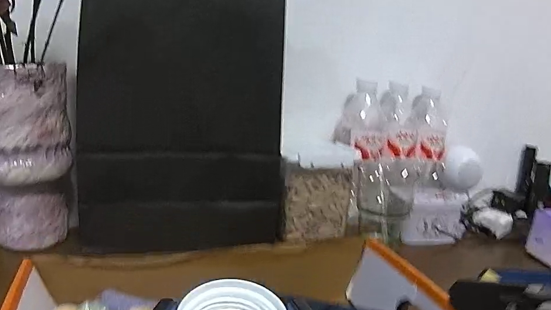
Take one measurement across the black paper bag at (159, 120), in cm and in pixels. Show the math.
Real size ≈ 25.6 cm
Edge pixels: (75, 120), (281, 122)
Apparent size = √((281 − 75)² + (122 − 120)²) = 206 px
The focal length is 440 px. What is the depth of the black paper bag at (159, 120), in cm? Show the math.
Distance from the camera = focal length × real size ÷ apparent size = 440 × 25.6 ÷ 206 = 54.7 cm
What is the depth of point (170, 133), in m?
0.531
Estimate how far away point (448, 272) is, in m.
0.518
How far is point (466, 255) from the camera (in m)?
0.565
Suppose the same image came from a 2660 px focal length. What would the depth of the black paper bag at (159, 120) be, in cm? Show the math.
Distance from the camera = focal length × real size ÷ apparent size = 2660 × 25.6 ÷ 206 = 330.6 cm
